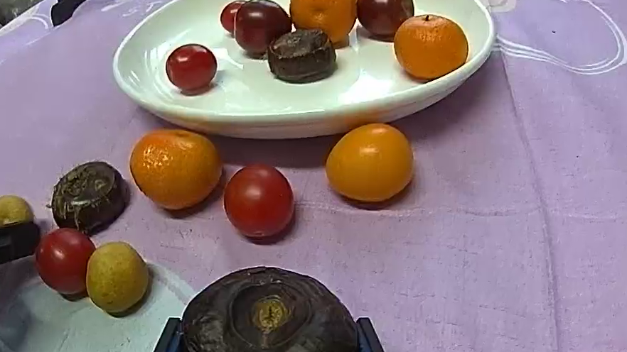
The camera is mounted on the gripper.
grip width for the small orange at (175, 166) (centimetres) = 4.3
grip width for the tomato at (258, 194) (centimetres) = 2.9
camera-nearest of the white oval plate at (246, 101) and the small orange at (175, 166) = small orange
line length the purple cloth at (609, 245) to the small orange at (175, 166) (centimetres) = 19.9
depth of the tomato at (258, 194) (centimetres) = 18.0
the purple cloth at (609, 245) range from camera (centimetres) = 15.0
